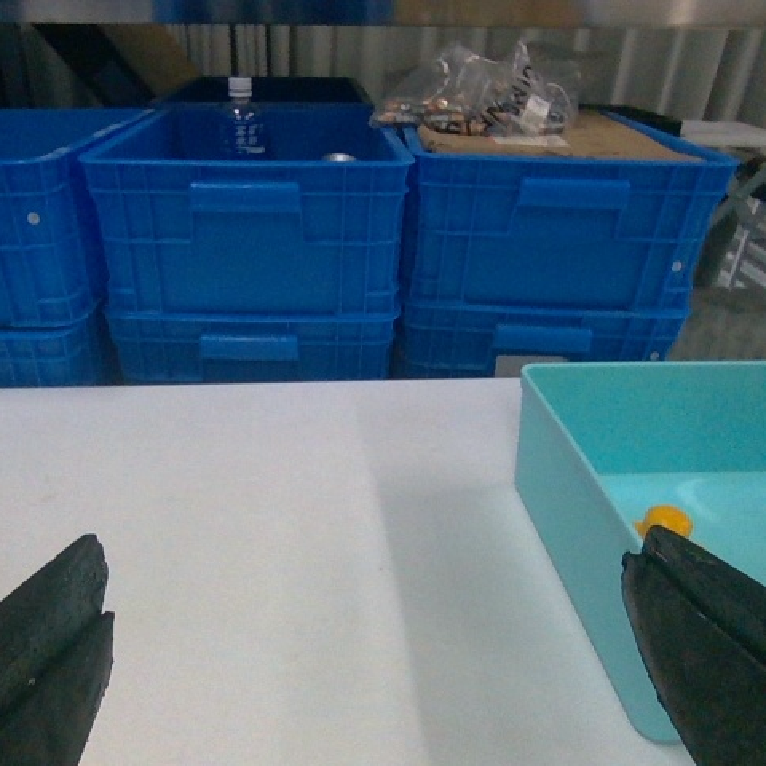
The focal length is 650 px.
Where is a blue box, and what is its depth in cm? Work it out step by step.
Pixel: (288, 232)
Edges: (99, 211), (401, 211)
Apparent size = 401 - 99 = 302 px
Physical size: about 29.0 cm
Depth = focal length * physical size / apparent size = 650 * 29.0 / 302 = 62.4 cm
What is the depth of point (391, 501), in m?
0.494
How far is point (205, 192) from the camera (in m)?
0.593
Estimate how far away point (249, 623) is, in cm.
39.5
